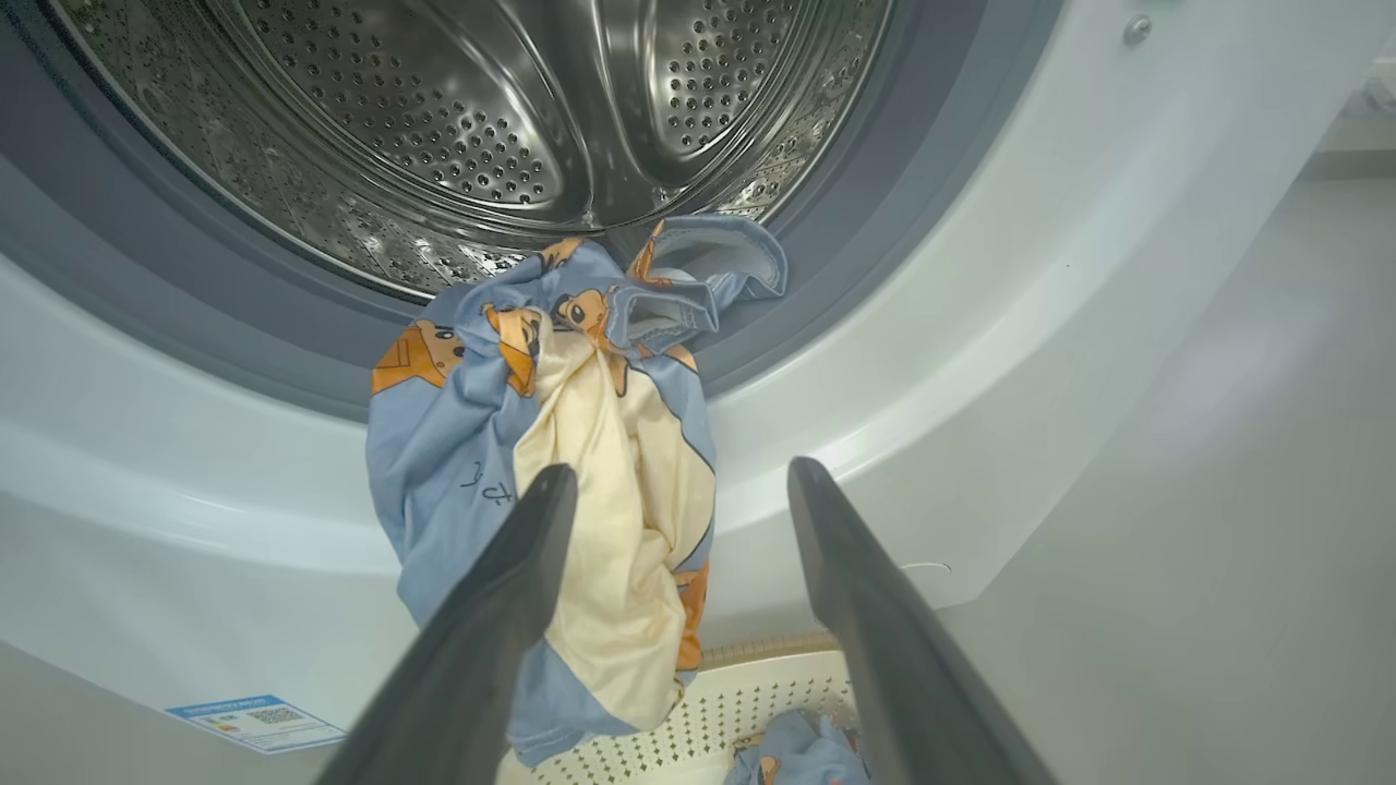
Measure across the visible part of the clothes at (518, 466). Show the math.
Real span ~ 13.7 cm
Edges: (367, 432), (713, 510)
Span in pixels = sqrt((713 - 367)**2 + (510 - 432)**2) = 355 px
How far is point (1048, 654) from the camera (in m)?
0.430
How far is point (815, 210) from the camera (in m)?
0.212
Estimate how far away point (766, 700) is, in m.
0.353
